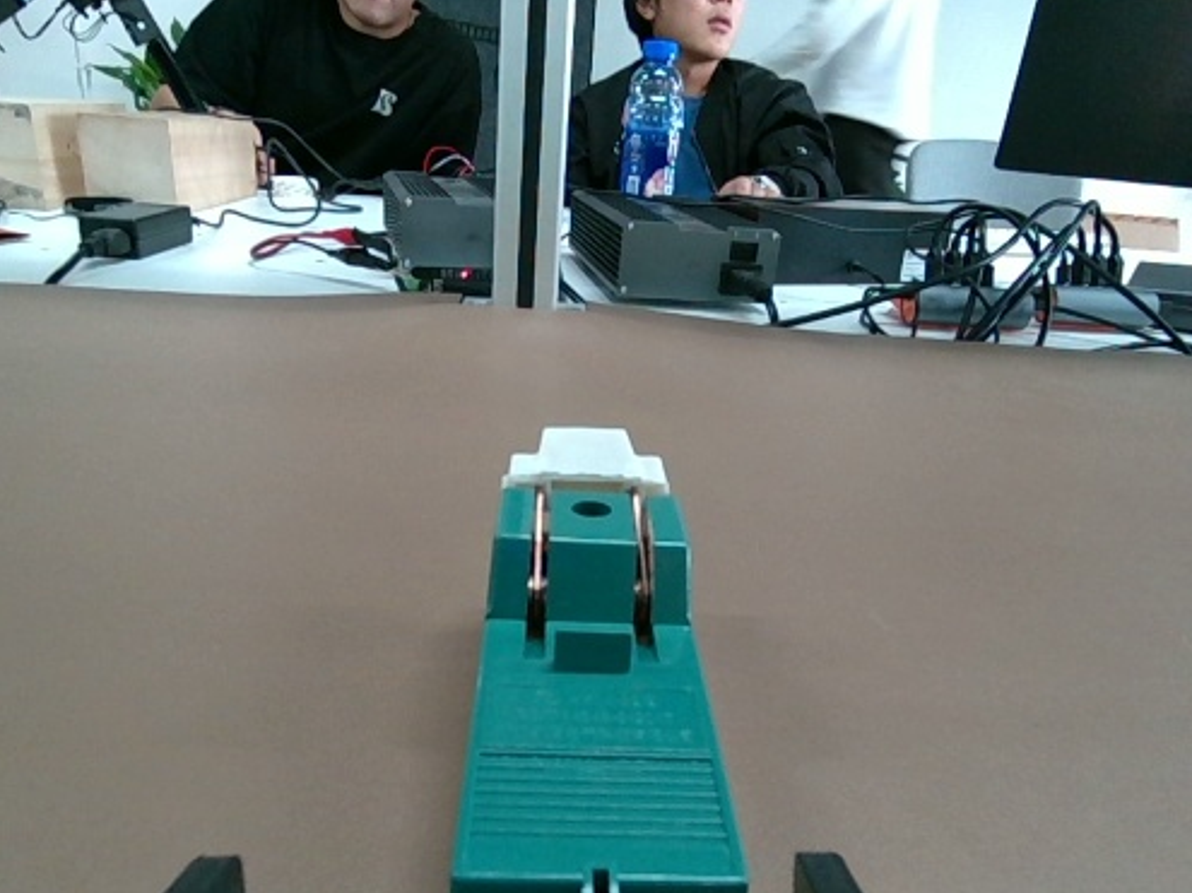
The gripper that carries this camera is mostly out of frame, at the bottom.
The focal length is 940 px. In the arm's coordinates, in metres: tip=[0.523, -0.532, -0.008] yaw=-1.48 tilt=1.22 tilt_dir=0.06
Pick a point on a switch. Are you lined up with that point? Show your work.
Switch: at (596, 732)
Where the gripper would land if lowered vertically: (524, 876)
Offset right in the picture ≈ 0.010 m
Offset up in the picture ≈ 0.004 m
Picture right, in the arm's axes = (cos(yaw), sin(yaw)) = (cos(-1.48), sin(-1.48)) = (0.091, -0.996)
Picture up, in the arm's axes = (-sin(yaw), cos(yaw)) = (0.996, 0.091)
Move = offset right * picture right + offset up * picture up = 0.010 * (0.091, -0.996) + 0.004 * (0.996, 0.091) = (0.005, -0.010) m
New position = tip + move = (0.523, -0.532) + (0.005, -0.010) = (0.528, -0.542) m
Distance to move = sqrt(0.005^2 + (-0.010)^2) = 0.011 m
Lined up (within 0.02 m)? 0.011 < 0.02, so yes
